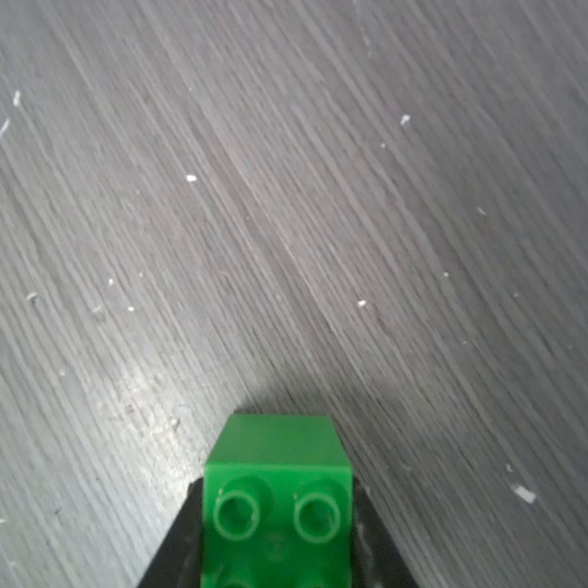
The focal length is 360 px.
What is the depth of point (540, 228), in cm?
11.2
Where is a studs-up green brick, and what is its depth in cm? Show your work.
Pixel: (279, 467)
Endpoints: (202, 510), (352, 512)
Apparent size = sqrt((352 - 202)**2 + (512 - 510)**2) = 150 px
Actual size ~ 3.2 cm
Distance = focal length * actual size / apparent size = 360 * 3.2 / 150 = 7.7 cm
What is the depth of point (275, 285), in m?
0.116
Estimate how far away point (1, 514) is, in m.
0.117
